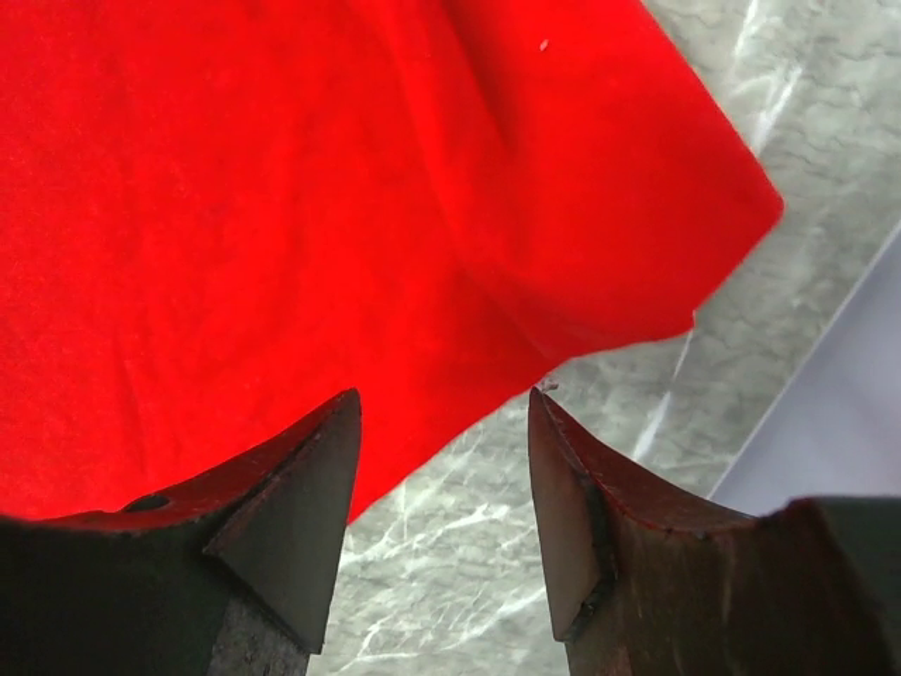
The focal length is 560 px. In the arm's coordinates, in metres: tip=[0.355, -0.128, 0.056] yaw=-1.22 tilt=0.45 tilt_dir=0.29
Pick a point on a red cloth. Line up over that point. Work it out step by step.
Red cloth: at (273, 204)
Going straight down, the gripper lands at: (443, 337)
Error right in the image ≈ -0.051 m
Error up in the image ≈ 0.045 m
Image right, in the arm's axes = (cos(yaw), sin(yaw)) = (cos(-1.22), sin(-1.22)) = (0.344, -0.939)
Image up, in the arm's axes = (-sin(yaw), cos(yaw)) = (0.939, 0.344)
Move = error right * image right + error up * image up = -0.051 * (0.344, -0.939) + 0.045 * (0.939, 0.344) = (0.025, 0.063) m
Goal = tip + move = (0.355, -0.128) + (0.025, 0.063) = (0.380, -0.065) m
Distance to move = sqrt(0.025^2 + 0.063^2) = 0.068 m
Lined up before the move (within 0.02 m)? 0.068 >= 0.02, so no
